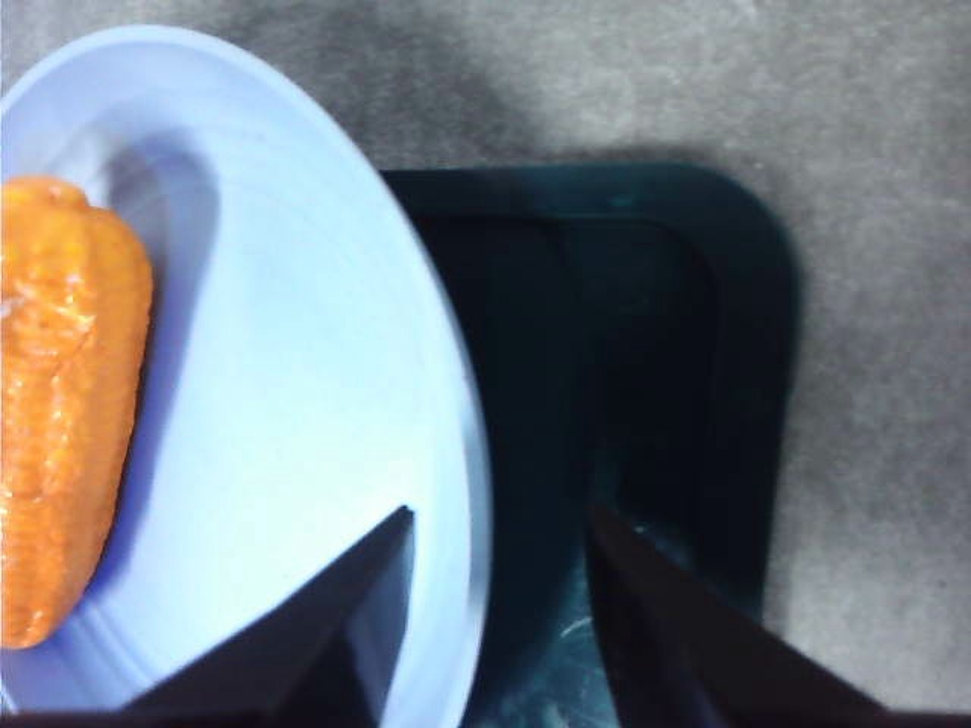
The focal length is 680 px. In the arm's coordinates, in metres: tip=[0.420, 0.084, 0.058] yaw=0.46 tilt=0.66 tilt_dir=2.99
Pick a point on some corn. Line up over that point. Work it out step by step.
Corn: at (61, 411)
Where the gripper would land: (503, 526)
Offset right in the picture ≈ -0.112 m
Offset up in the picture ≈ 0.015 m
Picture right, in the arm's axes = (cos(yaw), sin(yaw)) = (cos(0.46), sin(0.46)) = (0.896, 0.444)
Picture up, in the arm's axes = (-sin(yaw), cos(yaw)) = (-0.444, 0.896)
Move = offset right × picture right + offset up × picture up = -0.112 × (0.896, 0.444) + 0.015 × (-0.444, 0.896) = (-0.107, -0.036) m
Target = tip + move = (0.420, 0.084) + (-0.107, -0.036) = (0.313, 0.048) m
Length of the move = √((-0.107)² + (-0.036)²) = 0.113 m
Lined up already (within 0.02 m)? 0.113 ≥ 0.02, so no
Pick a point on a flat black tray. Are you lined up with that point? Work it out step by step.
Flat black tray: at (668, 381)
Where the gripper would land: (503, 526)
Offset right in the picture ≈ 0.024 m
Offset up in the picture ≈ 0.027 m
Picture right, in the arm's axes = (cos(yaw), sin(yaw)) = (cos(0.46), sin(0.46)) = (0.896, 0.444)
Picture up, in the arm's axes = (-sin(yaw), cos(yaw)) = (-0.444, 0.896)
Move = offset right × picture right + offset up × picture up = 0.024 × (0.896, 0.444) + 0.027 × (-0.444, 0.896) = (0.010, 0.035) m
Target = tip + move = (0.420, 0.084) + (0.010, 0.035) = (0.430, 0.119) m
Length of the move = √(0.010² + 0.035²) = 0.036 m
Lined up (within 0.02 m)? 0.036 ≥ 0.02, so no
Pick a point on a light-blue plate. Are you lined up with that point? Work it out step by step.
Light-blue plate: at (305, 381)
Where the gripper would land: (503, 526)
Offset right in the picture ≈ -0.062 m
Offset up in the picture ≈ 0.024 m
Picture right, in the arm's axes = (cos(yaw), sin(yaw)) = (cos(0.46), sin(0.46)) = (0.896, 0.444)
Picture up, in the arm's axes = (-sin(yaw), cos(yaw)) = (-0.444, 0.896)
Move = offset right × picture right + offset up × picture up = -0.062 × (0.896, 0.444) + 0.024 × (-0.444, 0.896) = (-0.066, -0.006) m
Target = tip + move = (0.420, 0.084) + (-0.066, -0.006) = (0.354, 0.078) m
Length of the move = √((-0.066)² + (-0.006)²) = 0.066 m
Lined up (within 0.02 m)? 0.066 ≥ 0.02, so no
